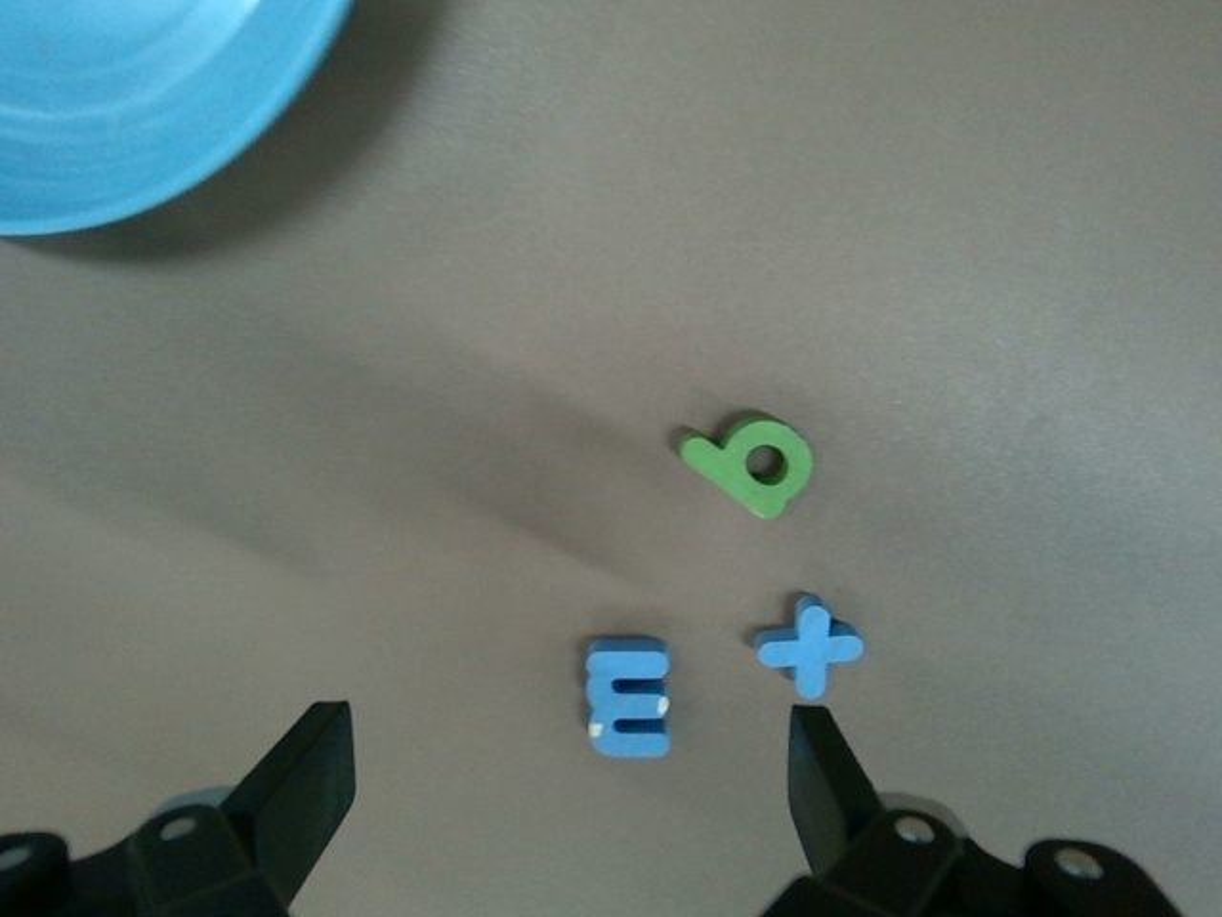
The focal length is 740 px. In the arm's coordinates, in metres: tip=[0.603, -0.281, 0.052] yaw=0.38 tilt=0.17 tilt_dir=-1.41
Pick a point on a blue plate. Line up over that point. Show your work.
Blue plate: pixel (128, 96)
Spot straight below the gripper: (589, 626)
Offset right in the image ≈ -0.107 m
Offset up in the image ≈ 0.145 m
Image right, in the arm's axes = (cos(yaw), sin(yaw)) = (cos(0.38), sin(0.38)) = (0.929, 0.371)
Image up, in the arm's axes = (-sin(yaw), cos(yaw)) = (-0.371, 0.929)
Move = offset right × image right + offset up × image up = -0.107 × (0.929, 0.371) + 0.145 × (-0.371, 0.929) = (-0.153, 0.095) m
Target = tip + move = (0.603, -0.281) + (-0.153, 0.095) = (0.450, -0.186) m
Length of the move = √((-0.153)² + 0.095²) = 0.180 m
Lined up before moving (within 0.02 m)? 0.180 ≥ 0.02, so no
